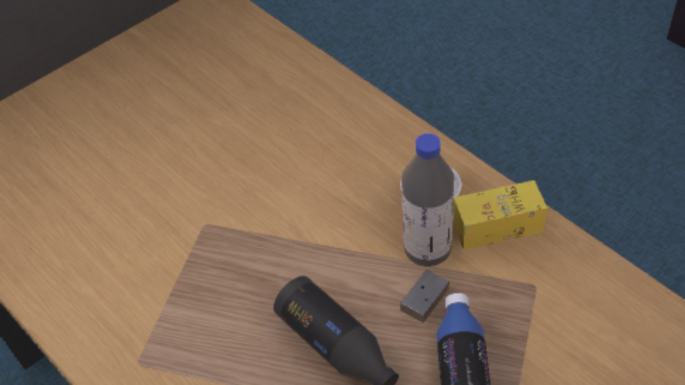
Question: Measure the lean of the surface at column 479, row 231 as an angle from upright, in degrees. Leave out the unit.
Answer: 0

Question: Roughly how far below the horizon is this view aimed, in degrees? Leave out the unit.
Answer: 49

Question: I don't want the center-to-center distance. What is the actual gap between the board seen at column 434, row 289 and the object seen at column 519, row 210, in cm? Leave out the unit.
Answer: 6.5

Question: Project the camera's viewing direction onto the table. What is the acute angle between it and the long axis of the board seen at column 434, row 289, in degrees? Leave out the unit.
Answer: 41

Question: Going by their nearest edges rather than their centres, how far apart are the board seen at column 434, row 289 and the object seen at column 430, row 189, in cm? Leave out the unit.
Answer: 1.7

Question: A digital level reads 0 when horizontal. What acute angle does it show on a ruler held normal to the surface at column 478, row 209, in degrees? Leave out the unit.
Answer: 90

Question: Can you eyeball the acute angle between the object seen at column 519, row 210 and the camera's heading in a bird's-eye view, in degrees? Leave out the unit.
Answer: 83

